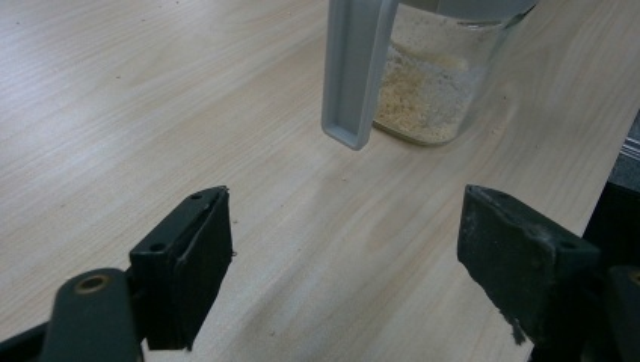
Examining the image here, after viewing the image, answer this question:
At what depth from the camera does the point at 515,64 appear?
21.8cm

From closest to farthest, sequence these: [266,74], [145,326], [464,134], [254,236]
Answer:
1. [145,326]
2. [254,236]
3. [464,134]
4. [266,74]

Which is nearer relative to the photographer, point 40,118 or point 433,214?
point 433,214

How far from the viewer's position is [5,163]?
165 millimetres

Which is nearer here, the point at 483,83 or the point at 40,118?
the point at 483,83

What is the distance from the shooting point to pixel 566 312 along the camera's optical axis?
2.50 inches

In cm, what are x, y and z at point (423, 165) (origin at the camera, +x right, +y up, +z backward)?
(5.2, 0.8, -16.7)

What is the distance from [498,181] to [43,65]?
11.30 inches

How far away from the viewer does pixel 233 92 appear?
0.655 feet

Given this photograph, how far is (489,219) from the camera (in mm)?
81

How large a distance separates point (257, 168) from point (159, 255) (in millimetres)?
104

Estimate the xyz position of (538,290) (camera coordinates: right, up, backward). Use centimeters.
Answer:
(4.4, -2.2, -6.6)

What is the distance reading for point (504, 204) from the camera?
8.0 centimetres

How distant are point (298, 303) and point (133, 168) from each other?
10.8cm

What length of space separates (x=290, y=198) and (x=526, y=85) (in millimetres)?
167

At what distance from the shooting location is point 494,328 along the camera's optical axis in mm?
121

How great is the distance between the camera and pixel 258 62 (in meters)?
0.218
